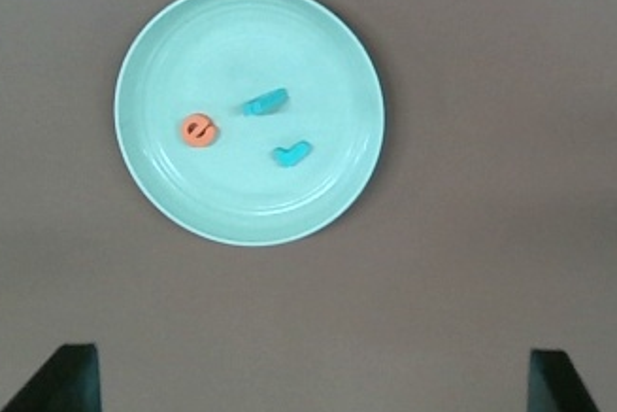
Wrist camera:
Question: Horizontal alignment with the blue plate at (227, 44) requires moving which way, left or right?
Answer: left

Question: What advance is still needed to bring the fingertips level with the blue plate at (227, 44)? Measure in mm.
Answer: 389

